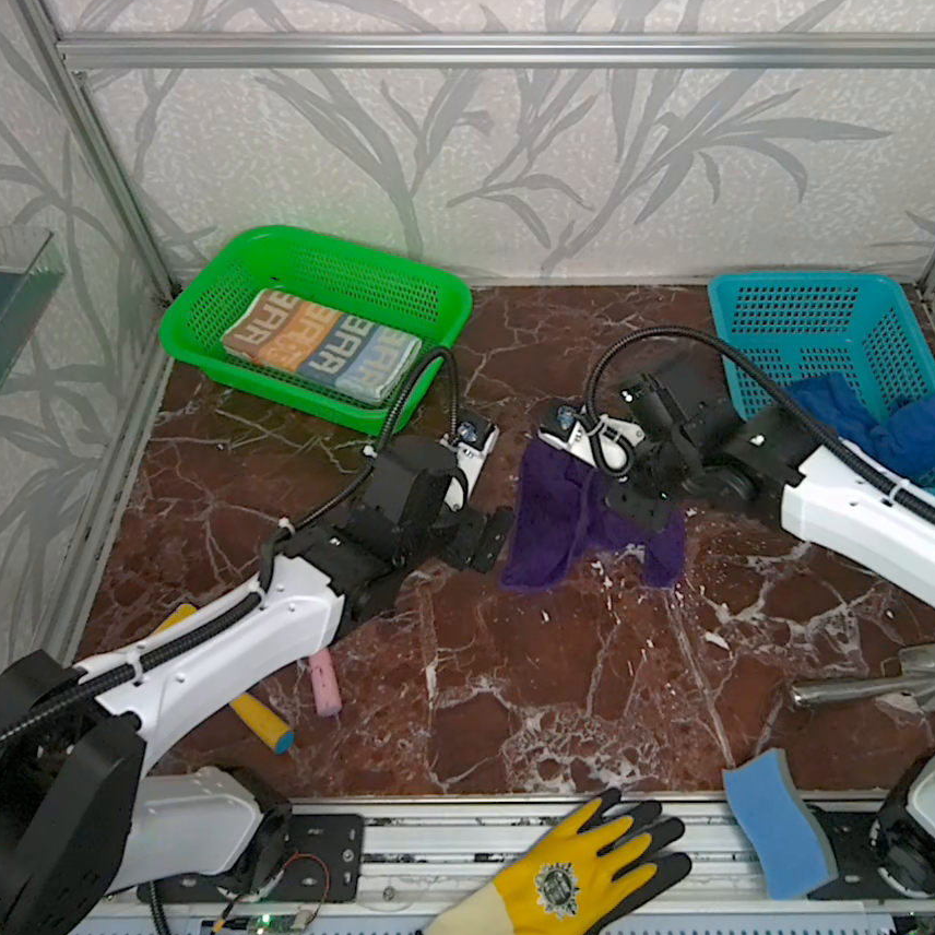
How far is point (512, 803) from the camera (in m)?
0.80
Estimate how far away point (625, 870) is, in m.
0.72
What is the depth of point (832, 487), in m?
0.54
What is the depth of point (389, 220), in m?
1.20
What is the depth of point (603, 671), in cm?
86.9
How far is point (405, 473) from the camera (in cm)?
64.3
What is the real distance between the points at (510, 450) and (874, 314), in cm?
54.0
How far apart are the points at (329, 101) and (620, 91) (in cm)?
37.8
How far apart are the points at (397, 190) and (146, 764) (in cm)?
85.2
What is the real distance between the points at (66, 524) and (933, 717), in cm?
103.7
